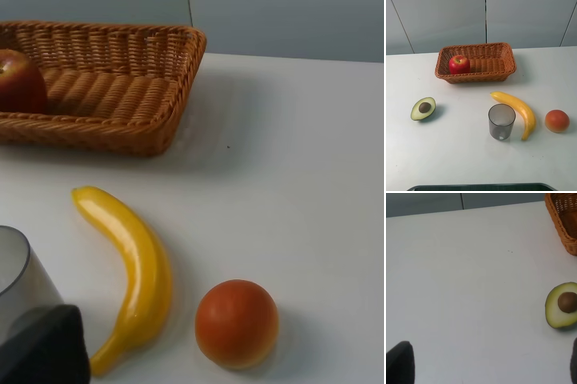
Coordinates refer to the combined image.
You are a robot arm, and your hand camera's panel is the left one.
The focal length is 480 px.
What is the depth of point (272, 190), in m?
0.495
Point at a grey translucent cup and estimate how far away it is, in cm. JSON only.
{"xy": [21, 277], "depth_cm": 32.0}
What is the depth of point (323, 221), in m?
0.464
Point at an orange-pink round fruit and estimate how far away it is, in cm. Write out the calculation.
Position in the image: (236, 322)
Opposite edges: (195, 324), (277, 324)
Apparent size = 277 - 195 = 82 px
True size ≈ 5.9 cm
Distance = focal length × true size / apparent size = 480 × 5.9 / 82 = 34.5 cm
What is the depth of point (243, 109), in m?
0.590
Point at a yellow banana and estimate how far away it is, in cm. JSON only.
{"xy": [135, 271], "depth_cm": 39.0}
